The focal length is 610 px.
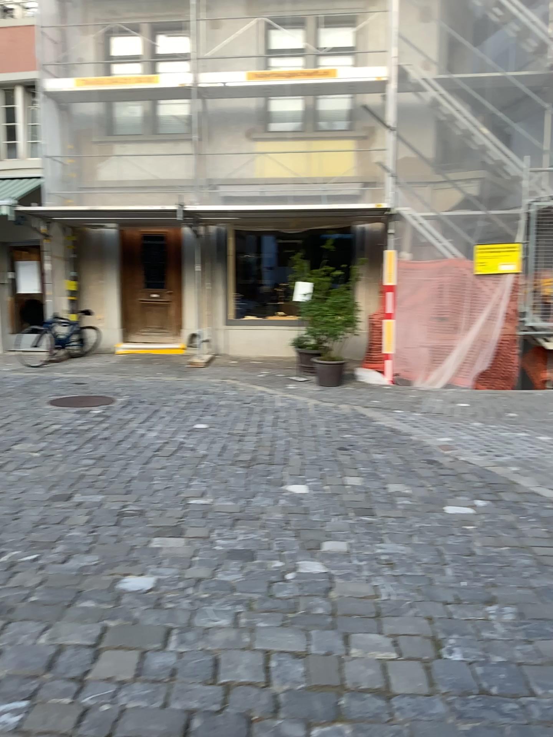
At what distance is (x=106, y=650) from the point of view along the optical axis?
7.06ft

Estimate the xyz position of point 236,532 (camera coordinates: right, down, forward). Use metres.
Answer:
(-0.21, 0.93, 3.29)

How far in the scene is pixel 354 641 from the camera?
225cm

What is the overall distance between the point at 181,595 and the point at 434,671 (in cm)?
105

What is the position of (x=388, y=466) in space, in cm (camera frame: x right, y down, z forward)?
(87, 81, 468)

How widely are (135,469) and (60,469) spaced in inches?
20.6

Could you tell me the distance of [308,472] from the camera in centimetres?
448

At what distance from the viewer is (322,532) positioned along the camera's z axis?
332 centimetres

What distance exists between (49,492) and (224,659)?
85.2 inches

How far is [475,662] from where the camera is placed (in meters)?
2.15

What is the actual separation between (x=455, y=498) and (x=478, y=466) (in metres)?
0.89

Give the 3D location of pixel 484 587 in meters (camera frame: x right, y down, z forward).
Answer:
(0.92, 1.00, 2.69)

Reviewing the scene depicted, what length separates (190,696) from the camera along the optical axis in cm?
192

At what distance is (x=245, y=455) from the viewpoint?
192 inches

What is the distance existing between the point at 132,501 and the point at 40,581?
3.49 feet

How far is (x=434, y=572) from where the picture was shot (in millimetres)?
2830

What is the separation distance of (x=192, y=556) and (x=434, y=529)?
4.41ft

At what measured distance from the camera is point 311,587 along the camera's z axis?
2662 mm
